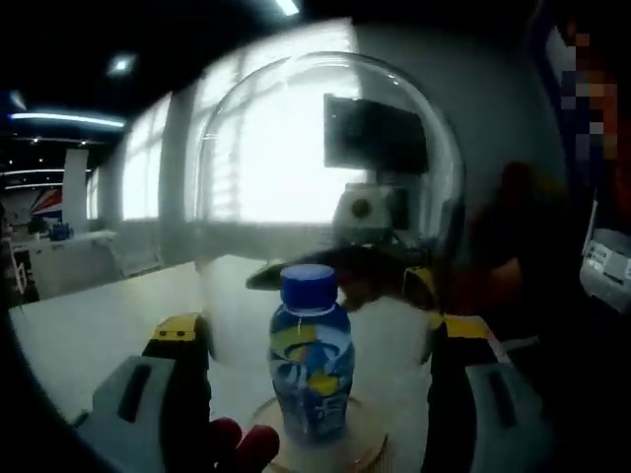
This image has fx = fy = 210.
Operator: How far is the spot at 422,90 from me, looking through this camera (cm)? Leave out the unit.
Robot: 100.1
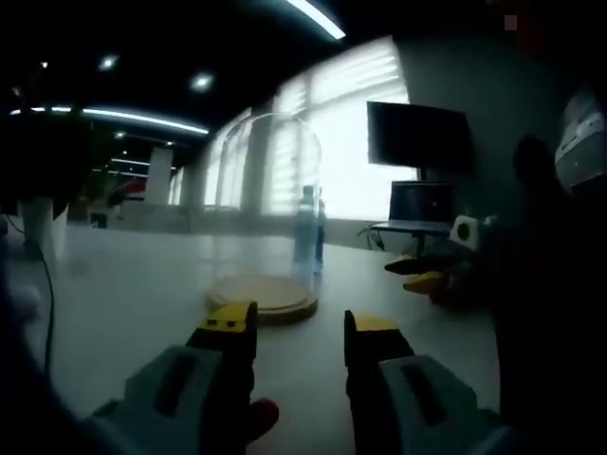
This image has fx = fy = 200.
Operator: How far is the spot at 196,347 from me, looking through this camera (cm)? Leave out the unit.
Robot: 6.5
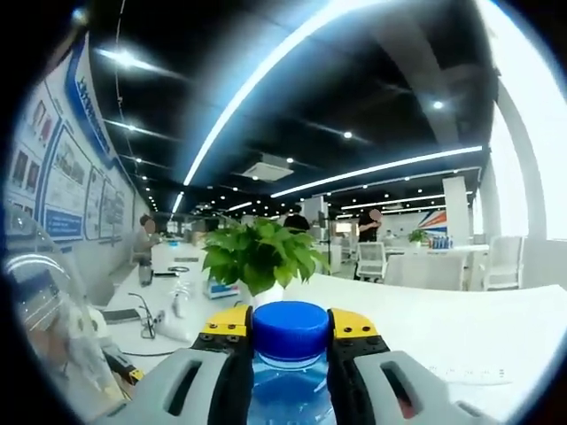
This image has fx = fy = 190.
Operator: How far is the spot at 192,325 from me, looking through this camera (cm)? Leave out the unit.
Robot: 41.1
